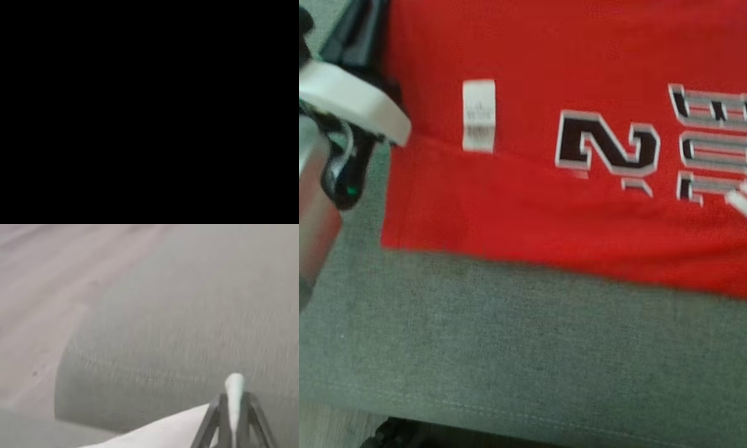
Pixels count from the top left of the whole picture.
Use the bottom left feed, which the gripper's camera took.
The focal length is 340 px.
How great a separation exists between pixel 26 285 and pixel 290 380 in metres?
1.173

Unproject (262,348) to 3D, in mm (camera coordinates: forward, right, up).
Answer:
(316, 108, -11)

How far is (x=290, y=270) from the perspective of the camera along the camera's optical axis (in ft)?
1.357

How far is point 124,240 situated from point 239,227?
112.1 centimetres

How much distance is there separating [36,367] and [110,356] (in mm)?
603

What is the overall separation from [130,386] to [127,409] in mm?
22

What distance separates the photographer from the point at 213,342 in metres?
0.335

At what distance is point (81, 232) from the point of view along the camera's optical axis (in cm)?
175.7

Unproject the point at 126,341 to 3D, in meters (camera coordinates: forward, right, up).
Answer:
(0.364, -0.022, -0.007)

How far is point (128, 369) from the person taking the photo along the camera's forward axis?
1.136ft

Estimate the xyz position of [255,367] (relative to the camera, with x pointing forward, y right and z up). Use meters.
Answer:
(0.305, 0.098, -0.028)

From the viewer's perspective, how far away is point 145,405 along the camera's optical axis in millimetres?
335

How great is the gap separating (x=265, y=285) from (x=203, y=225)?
0.248m

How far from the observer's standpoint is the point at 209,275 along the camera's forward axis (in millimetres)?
428

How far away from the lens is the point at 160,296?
1.341 feet

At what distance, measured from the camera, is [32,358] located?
946 millimetres

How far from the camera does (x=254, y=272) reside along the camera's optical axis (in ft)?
1.382
